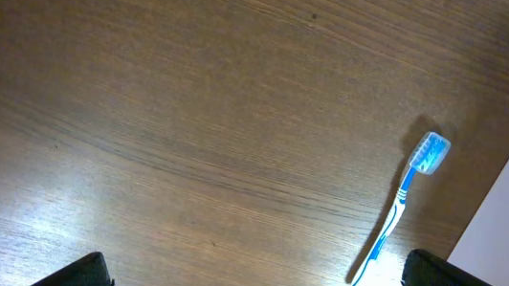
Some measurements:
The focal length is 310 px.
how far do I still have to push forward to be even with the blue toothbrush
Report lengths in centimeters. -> roughly 18.1 cm
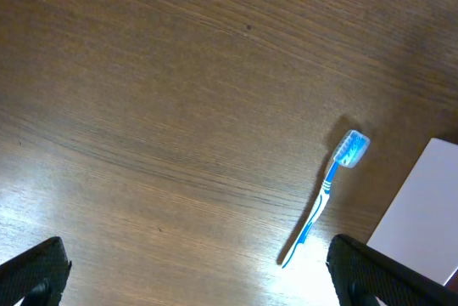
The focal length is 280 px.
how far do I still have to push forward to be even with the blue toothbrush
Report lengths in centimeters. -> roughly 18.1 cm
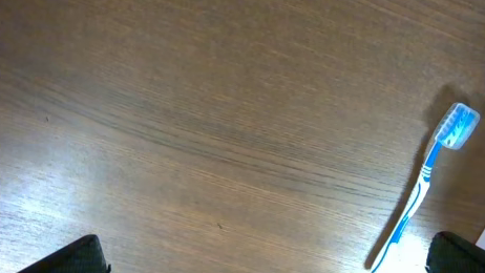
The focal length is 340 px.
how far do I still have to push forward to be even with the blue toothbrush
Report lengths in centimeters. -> roughly 18.2 cm
